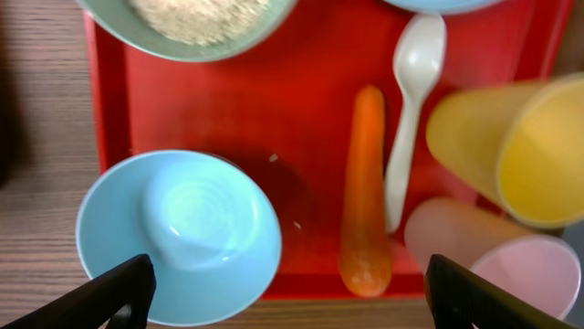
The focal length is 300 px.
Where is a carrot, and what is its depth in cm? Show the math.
Location: (366, 264)
Edges: (365, 87), (365, 296)
Span in the image = 296 - 87 = 209 px
True span ≈ 14.6 cm
Distance from the camera = focal length × true span / span in the image = 300 × 14.6 / 209 = 21.0 cm
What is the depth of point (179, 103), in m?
0.199
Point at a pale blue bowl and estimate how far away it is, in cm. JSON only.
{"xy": [175, 206], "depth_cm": 21.6}
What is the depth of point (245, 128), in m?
0.208
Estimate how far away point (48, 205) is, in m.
0.212
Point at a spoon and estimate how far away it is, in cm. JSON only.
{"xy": [421, 51], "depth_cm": 19.5}
